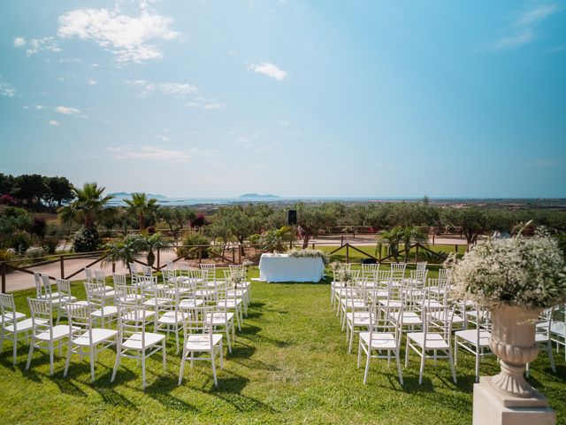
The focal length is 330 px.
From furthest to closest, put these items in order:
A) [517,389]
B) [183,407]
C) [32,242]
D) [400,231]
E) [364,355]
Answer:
[32,242]
[400,231]
[364,355]
[183,407]
[517,389]

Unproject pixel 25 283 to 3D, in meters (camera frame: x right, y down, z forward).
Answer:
(-8.20, 2.27, 10.48)

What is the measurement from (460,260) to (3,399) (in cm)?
546

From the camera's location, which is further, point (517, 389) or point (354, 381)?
point (354, 381)

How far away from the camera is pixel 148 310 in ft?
21.7

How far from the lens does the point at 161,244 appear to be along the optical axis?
40.3ft

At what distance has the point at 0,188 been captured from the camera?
157ft

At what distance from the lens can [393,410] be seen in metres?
3.75

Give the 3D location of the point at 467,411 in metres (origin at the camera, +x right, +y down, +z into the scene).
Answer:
(2.08, 2.24, 3.71)

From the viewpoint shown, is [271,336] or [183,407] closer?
[183,407]

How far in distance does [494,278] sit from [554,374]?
3.49 m

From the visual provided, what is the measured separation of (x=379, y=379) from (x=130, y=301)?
5002 mm

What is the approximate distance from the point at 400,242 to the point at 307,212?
633 centimetres

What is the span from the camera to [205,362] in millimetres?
5035

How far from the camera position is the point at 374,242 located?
913 inches

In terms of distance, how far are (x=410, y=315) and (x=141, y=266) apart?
1215cm

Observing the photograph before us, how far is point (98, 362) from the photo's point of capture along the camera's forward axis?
5.06 meters

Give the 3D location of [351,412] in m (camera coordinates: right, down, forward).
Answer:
(0.78, 2.26, 3.72)

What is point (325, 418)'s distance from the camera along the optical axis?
3.62 m

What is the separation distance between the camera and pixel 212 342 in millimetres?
4410

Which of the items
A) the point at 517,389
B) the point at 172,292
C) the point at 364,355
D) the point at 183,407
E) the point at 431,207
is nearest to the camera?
the point at 517,389

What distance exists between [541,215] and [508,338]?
29929mm

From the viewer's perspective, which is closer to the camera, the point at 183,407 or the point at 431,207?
the point at 183,407
